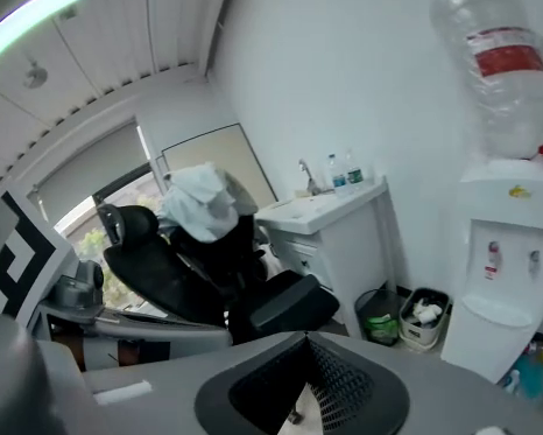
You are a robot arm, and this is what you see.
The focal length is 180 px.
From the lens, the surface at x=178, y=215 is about 72 cm away.
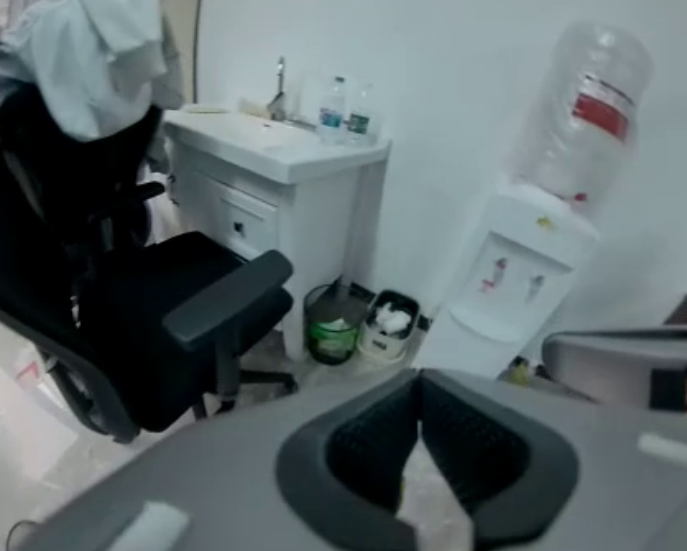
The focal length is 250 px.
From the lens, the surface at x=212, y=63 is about 101 cm away.
